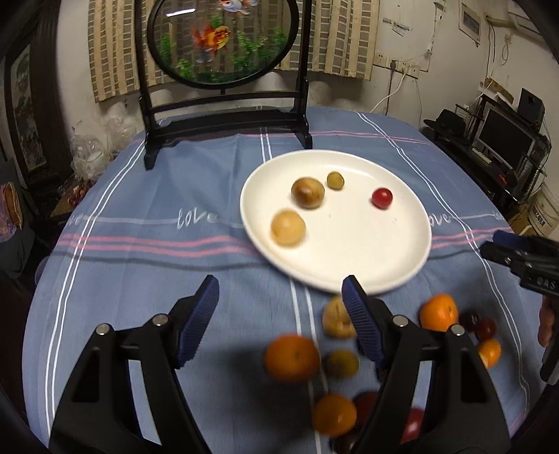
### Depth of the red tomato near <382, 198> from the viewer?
0.282m

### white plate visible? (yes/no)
yes

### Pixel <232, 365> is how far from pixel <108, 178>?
0.409m

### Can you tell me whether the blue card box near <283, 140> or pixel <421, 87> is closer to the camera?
blue card box not found

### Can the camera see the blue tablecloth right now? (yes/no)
yes

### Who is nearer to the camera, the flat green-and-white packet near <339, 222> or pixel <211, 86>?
flat green-and-white packet not found

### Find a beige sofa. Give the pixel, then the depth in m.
not found

